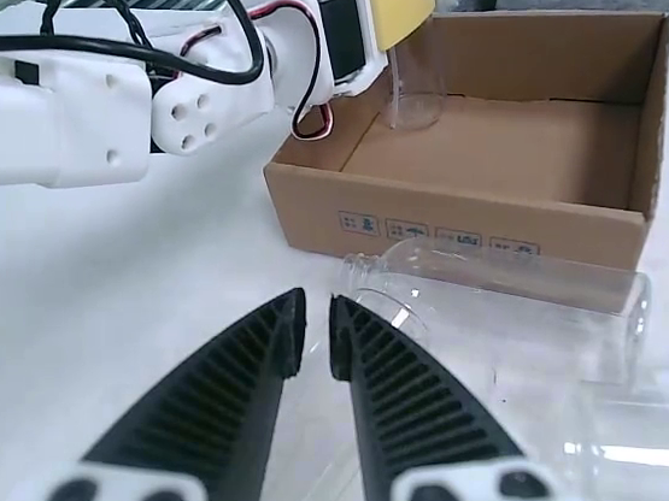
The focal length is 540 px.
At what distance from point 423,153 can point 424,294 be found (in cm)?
10.7

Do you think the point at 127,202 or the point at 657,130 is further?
the point at 127,202

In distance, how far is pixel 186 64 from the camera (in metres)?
0.164

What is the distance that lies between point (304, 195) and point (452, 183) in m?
0.095

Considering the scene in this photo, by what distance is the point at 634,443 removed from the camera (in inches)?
7.15

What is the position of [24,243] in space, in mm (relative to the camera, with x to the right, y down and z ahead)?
(-181, -4, 323)

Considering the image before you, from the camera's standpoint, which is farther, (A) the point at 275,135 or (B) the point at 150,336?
(A) the point at 275,135

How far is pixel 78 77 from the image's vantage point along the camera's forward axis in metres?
0.151

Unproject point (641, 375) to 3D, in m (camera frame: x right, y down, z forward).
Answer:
(0.113, 0.046, 0.198)

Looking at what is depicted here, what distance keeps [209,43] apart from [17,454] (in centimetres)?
17.8

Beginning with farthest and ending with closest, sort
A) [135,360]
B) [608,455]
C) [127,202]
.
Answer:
1. [127,202]
2. [135,360]
3. [608,455]

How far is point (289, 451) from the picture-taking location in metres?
0.202

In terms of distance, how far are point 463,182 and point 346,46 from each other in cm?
10.6

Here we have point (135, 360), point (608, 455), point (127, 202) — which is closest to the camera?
point (608, 455)

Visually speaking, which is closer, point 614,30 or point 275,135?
point 614,30

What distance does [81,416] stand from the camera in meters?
0.230

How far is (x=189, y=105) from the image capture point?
17.0 centimetres

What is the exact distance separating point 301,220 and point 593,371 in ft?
0.445

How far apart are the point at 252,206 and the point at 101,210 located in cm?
9.7

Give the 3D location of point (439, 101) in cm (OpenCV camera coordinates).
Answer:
(6.6, -9.3, 34.0)

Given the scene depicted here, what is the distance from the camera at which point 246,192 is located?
32.3cm

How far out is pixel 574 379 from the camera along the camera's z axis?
20.2 cm

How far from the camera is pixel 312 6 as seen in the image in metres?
0.203
